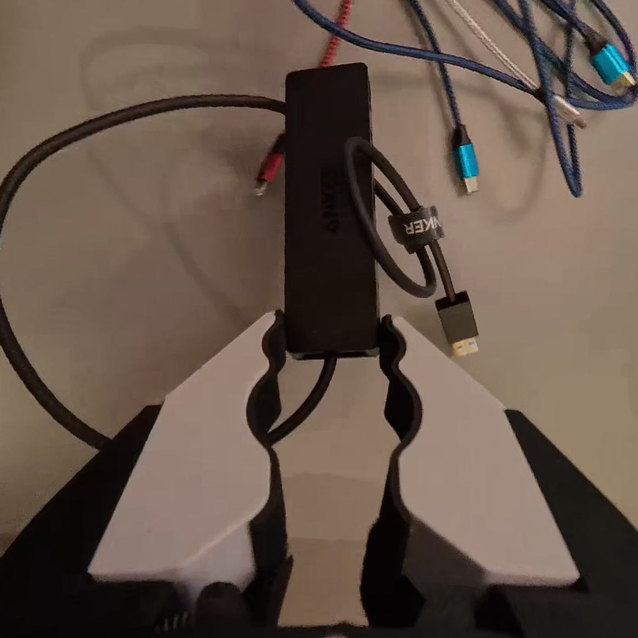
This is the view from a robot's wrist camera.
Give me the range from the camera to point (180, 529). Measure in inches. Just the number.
2.6
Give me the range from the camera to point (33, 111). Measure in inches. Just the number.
7.8
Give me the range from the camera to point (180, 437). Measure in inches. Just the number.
3.3
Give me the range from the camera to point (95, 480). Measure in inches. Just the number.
3.0
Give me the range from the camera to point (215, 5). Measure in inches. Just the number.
8.1
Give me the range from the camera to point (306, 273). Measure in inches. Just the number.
5.9
